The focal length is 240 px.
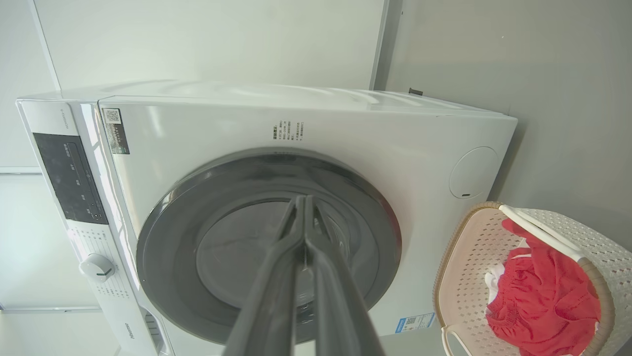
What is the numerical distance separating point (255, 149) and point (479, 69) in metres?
0.56

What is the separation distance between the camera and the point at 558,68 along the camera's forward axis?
1.352 ft

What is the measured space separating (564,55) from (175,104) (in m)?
0.62

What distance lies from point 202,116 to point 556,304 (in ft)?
1.86

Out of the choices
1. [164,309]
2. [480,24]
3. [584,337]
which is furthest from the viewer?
[480,24]

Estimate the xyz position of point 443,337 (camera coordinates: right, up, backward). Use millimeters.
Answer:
(247, -309, -446)

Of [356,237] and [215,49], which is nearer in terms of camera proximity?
[356,237]

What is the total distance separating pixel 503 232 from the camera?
16.18 inches

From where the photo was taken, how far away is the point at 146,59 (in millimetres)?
873

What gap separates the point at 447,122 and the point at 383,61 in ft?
2.27

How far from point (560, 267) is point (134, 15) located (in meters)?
1.25

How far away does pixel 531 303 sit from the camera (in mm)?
357

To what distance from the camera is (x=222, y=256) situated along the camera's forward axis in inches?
18.75

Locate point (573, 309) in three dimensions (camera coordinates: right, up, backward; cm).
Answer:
(33.7, -17.1, -29.0)

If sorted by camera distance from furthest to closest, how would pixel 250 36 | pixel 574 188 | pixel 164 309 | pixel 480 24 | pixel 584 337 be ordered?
pixel 250 36
pixel 480 24
pixel 164 309
pixel 574 188
pixel 584 337

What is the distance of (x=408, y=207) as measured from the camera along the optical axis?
0.48 meters

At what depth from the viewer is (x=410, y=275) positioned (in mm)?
560

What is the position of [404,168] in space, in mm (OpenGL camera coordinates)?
(160, 16, -447)

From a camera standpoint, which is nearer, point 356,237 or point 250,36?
point 356,237

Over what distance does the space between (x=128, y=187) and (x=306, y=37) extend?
0.79m

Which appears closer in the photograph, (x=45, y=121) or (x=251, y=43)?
(x=45, y=121)

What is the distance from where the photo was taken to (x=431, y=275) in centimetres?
57.0

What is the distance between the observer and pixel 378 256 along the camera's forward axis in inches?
19.14
